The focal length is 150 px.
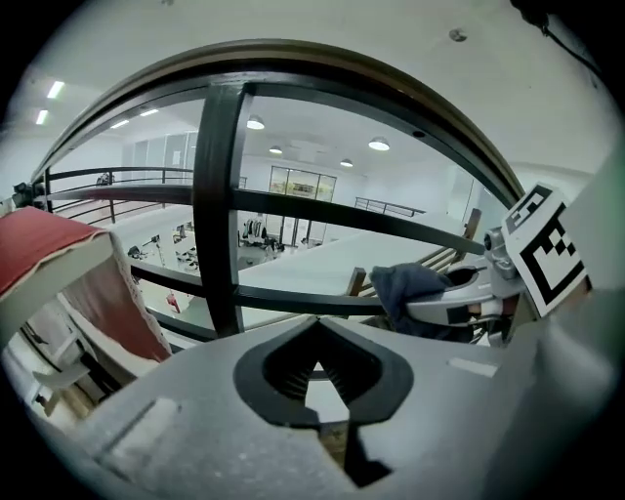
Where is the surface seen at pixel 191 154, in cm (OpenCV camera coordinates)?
(-392.0, -288.3, 341.7)

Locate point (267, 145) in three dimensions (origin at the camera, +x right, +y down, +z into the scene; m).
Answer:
(-2.114, -4.407, 5.570)

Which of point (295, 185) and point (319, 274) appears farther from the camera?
point (295, 185)

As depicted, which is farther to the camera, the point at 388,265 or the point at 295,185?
the point at 295,185

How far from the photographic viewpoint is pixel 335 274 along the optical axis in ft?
6.447

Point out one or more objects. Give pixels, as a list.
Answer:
- black metal railing bars (217, 205)

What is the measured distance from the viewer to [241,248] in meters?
7.360

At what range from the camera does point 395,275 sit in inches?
6.14

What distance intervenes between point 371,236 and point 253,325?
7.542 feet

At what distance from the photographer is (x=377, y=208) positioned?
5.478 metres

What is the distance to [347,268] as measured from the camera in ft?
6.377

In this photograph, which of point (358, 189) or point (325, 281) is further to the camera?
point (358, 189)

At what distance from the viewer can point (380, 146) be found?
2981 mm

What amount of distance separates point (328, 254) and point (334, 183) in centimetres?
653.4

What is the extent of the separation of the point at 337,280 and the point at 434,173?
3570 millimetres

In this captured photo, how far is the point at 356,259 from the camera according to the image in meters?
1.910

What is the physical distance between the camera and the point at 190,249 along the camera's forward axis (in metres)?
3.460

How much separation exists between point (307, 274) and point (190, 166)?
5110 millimetres
